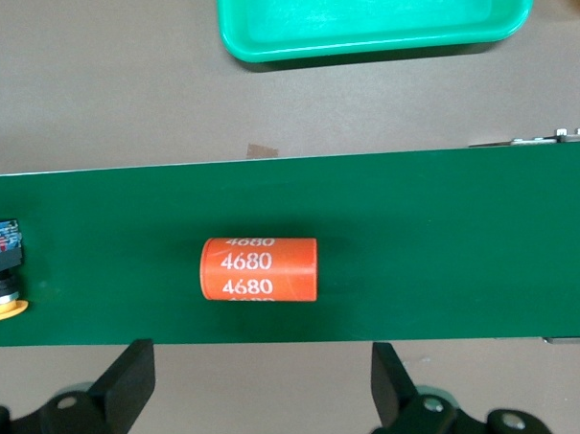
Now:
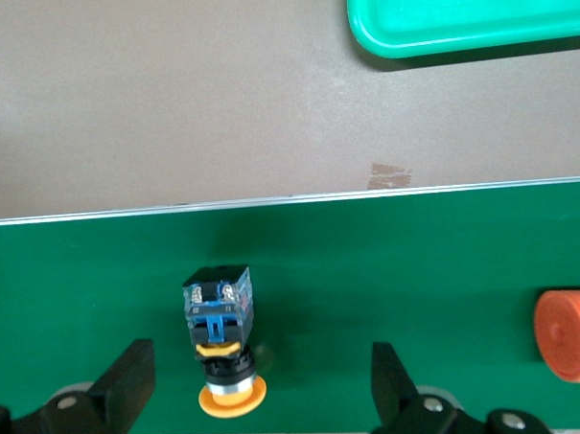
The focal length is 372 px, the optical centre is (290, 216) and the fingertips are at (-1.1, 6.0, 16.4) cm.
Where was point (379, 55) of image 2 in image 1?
[242, 60]
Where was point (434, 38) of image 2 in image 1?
[286, 48]
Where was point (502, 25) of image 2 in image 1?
[339, 40]
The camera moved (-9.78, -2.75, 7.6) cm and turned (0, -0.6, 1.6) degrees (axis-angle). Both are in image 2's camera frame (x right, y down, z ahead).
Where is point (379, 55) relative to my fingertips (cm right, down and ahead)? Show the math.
Match in image 1: (242, 60)
Lens distortion: small
With the camera's turn undone = (242, 60) rotated by (0, 0.6, -1.6) degrees = (242, 62)
Shift in x = 242 - 379 = -137 px
Pixels from centre = 242 - 290 = -48 px
Depth = (focal length * move right - pixels from centre * move ahead) / shift = (372 * (-9.78) - (-48) * 7.6) / (-137) = (-3638.16 - (-364.8)) / (-137) = -3273.36 / (-137) = 23.9 cm
Right of the camera = (x - centre x) * depth / focal length = (379 - 290) * 23.9 / 372 = 5.7 cm
Down from the camera = (y - centre y) * depth / focal length = (55 - 216) * 23.9 / 372 = -10.3 cm
Offset = (right, down, depth) - fingertips = (5.7, -10.3, 23.9) - (-1.1, 6.0, 16.4) = (6.8, -16.3, 7.5) cm
Is that point where the fingertips would close? no
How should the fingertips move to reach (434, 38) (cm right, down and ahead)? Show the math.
Match in image 1: (286, 48)
Lens distortion: small
With the camera's turn undone = (286, 48) rotated by (0, 0.6, -1.6) degrees = (285, 48)
Shift in x = 285 - 434 = -149 px
Pixels from centre = 285 - 290 = -5 px
Depth = (focal length * move right - pixels from centre * move ahead) / shift = (372 * (-9.78) - (-5) * 7.6) / (-149) = (-3638.16 - (-38)) / (-149) = -3600.16 / (-149) = 24.2 cm
Right of the camera ≈ 9.5 cm
Down from the camera ≈ -11.7 cm
Offset = (right, down, depth) - fingertips = (9.5, -11.7, 24.2) - (-1.1, 6.0, 16.4) = (10.6, -17.7, 7.8) cm
Is that point where the fingertips would close? no
